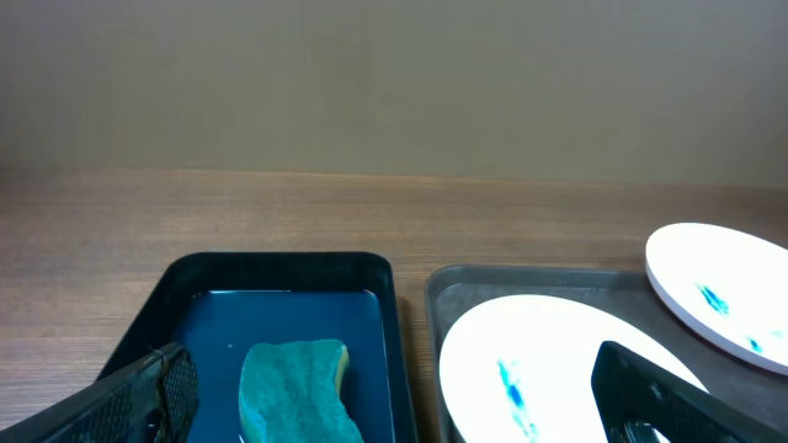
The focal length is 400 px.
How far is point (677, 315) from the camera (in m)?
0.354
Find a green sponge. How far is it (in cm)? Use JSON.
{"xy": [293, 412], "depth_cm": 23.0}
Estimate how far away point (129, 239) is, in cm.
42.9
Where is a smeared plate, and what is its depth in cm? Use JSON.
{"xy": [521, 345], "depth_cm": 32.5}
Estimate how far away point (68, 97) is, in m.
0.523
